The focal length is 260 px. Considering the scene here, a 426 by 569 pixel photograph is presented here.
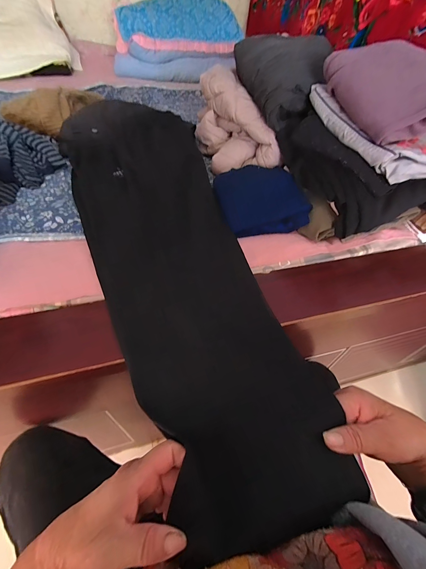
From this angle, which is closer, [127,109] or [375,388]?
[127,109]

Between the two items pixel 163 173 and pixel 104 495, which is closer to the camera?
pixel 104 495

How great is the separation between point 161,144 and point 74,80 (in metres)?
0.927

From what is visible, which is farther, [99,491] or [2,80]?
[2,80]

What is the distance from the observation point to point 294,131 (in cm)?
58.8

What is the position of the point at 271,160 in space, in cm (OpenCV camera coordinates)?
(14.3, -30.3, 64.8)

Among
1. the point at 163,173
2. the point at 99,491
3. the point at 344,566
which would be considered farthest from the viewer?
the point at 163,173

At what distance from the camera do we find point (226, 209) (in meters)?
0.590

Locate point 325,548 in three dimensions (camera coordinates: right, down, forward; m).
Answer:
(0.086, 0.203, 0.203)

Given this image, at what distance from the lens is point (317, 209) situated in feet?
1.832

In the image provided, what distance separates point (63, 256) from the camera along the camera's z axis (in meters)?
0.493

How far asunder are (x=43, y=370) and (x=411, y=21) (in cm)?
137.6

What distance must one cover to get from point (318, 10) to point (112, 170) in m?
1.071

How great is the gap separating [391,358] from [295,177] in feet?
3.041

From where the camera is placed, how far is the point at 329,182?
20.46 inches

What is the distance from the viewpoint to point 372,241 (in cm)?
59.0

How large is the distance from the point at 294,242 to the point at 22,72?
143.1cm

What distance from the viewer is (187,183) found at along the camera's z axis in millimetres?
664

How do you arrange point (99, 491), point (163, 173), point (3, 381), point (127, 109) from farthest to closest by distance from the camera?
1. point (127, 109)
2. point (163, 173)
3. point (3, 381)
4. point (99, 491)

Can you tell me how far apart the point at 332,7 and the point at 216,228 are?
1.066 m

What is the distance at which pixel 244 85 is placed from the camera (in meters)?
0.699

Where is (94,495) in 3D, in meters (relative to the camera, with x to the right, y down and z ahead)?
(-0.101, 0.178, 0.225)

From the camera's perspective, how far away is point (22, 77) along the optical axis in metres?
1.167
